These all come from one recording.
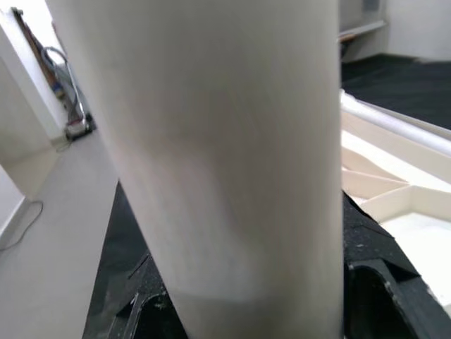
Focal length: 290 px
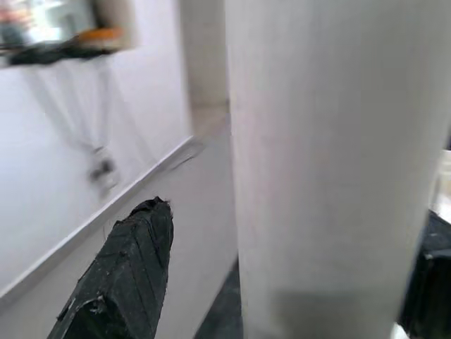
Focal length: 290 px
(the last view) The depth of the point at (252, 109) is 52 mm.
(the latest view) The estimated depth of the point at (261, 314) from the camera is 68 mm.
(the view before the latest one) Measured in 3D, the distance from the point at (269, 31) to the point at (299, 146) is 20 mm.
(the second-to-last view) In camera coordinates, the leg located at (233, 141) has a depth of 50 mm.
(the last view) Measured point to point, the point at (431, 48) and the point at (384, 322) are 55 mm apart.
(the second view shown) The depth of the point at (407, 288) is 60 mm.
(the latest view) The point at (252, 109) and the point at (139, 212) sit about 55 mm from each other.
